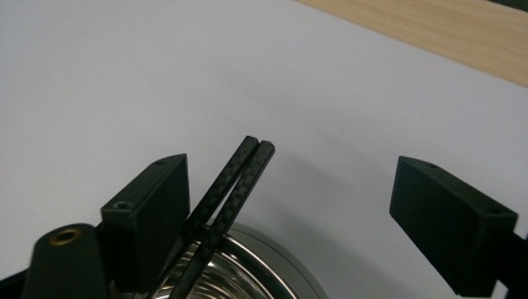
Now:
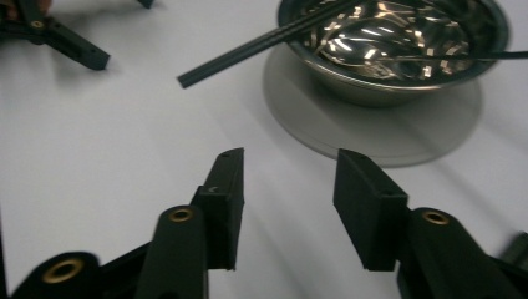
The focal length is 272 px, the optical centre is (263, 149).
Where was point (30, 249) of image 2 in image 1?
out of view
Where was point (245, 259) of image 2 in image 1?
out of view
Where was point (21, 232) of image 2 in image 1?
out of view
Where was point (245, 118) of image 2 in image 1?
out of view
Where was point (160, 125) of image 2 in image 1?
out of view
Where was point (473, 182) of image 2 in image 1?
out of view
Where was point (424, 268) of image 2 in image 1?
on the gripper
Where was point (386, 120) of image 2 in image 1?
out of view
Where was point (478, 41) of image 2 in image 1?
out of view
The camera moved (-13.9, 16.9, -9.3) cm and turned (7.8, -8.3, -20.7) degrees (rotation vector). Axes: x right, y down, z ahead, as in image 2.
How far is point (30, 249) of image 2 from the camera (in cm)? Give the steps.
Match in image 1: out of view, so can't triangulate
Depth by eye ≈ 15.4 cm
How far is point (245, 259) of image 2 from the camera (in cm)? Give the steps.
Match in image 1: out of view, so can't triangulate
Depth by eye ≈ 14.4 cm
